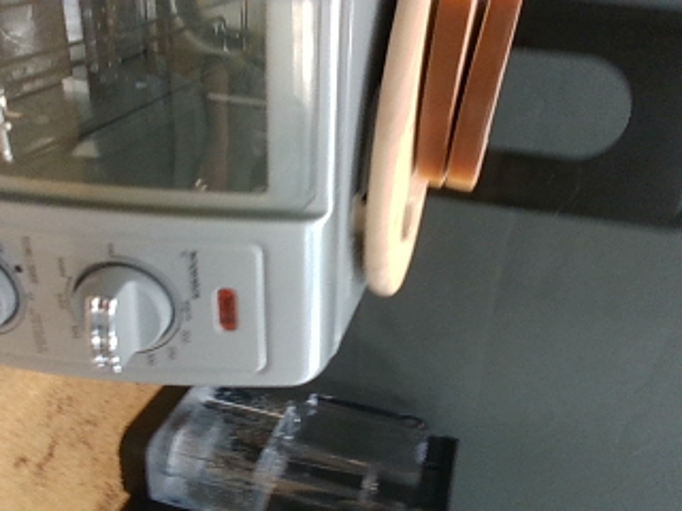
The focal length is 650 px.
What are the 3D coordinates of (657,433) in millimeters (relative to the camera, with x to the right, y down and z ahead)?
(277, 164, 595)

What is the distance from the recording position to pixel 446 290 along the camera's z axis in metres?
0.595

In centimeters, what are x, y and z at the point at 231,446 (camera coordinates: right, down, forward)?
(-11.8, 19.1, 64.5)

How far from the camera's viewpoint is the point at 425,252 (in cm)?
58.5

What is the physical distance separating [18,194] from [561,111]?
0.399m

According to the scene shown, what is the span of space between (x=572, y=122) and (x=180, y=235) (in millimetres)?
370

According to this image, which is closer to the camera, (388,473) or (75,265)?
(75,265)

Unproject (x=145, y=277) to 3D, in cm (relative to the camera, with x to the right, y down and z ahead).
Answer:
(-7.5, 0.9, 23.9)

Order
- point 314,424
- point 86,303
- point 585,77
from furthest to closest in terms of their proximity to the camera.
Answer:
point 314,424, point 585,77, point 86,303

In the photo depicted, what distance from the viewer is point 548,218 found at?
538 mm

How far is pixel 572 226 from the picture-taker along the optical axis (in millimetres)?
535

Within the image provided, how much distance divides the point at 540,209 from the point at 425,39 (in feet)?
0.459

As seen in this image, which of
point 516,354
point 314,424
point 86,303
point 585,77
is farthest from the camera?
point 314,424

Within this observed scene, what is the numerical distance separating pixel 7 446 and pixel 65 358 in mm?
256

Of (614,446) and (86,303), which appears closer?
(86,303)

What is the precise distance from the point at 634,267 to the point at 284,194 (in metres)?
0.394

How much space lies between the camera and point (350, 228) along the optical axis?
26.1cm

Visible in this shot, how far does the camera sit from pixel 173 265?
0.239 metres

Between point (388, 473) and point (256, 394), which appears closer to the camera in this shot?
point (388, 473)

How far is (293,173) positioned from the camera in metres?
0.229

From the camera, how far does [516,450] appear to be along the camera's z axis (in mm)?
653

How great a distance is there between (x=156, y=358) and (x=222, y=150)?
0.088m

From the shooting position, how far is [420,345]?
0.633 m
